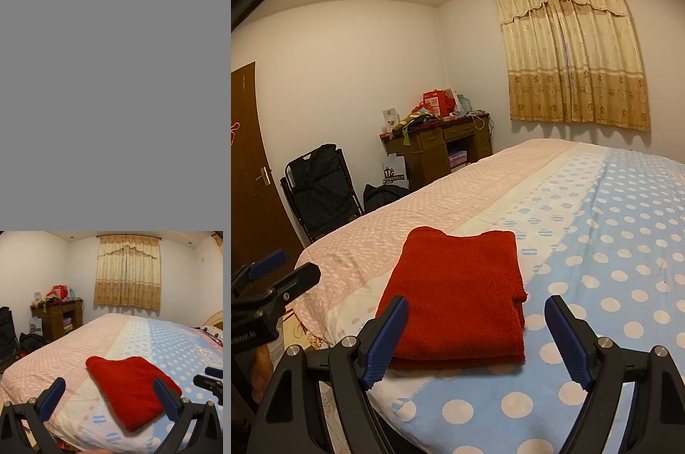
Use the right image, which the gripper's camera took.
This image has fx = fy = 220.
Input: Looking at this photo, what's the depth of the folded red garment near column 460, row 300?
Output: 8.8 inches
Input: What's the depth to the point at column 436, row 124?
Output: 70.6 inches
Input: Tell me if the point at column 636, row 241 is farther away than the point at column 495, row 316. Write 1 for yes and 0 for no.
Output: 1
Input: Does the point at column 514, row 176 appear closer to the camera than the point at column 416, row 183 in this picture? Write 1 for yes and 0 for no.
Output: 1
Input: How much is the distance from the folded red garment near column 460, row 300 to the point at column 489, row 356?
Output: 2.8 inches
